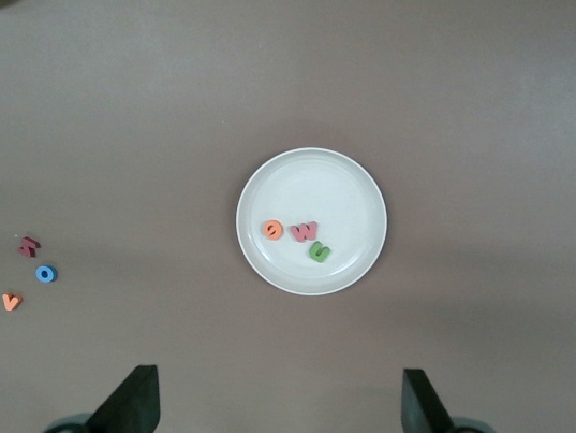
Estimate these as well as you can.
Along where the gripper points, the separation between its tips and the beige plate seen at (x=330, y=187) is 16 inches.
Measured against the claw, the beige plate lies right.
